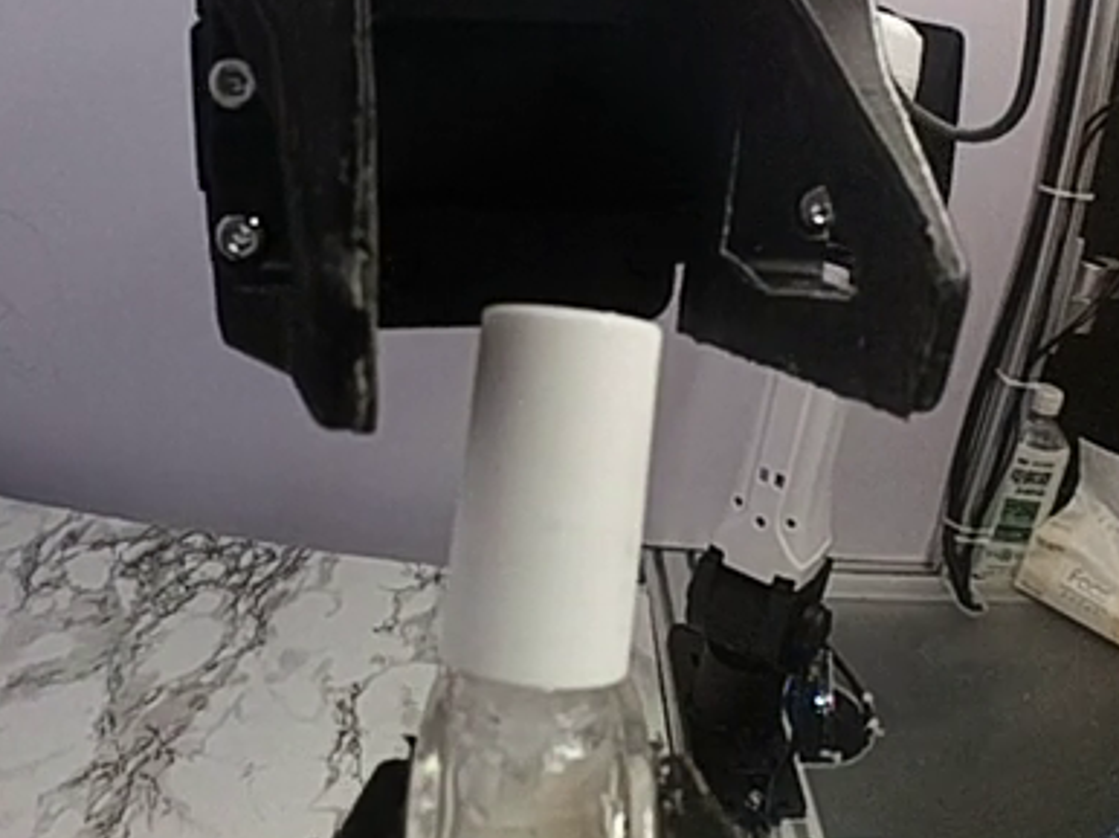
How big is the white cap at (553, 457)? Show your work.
Physical span ~ 3.0 cm
Endpoints: (530, 684), (568, 312)
Span in pixels = sqrt((568 - 530)**2 + (684 - 312)**2) = 374 px
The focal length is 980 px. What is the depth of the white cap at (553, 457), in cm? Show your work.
Depth = focal length * physical span / span in pixels = 980 * 3.0 / 374 = 7.9 cm
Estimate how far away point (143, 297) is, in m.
0.764
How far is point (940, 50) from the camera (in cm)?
43.6
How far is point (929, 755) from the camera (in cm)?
59.3
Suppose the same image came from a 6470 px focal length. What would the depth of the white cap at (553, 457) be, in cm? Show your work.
Depth = focal length * physical span / span in pixels = 6470 * 3.0 / 374 = 51.9 cm
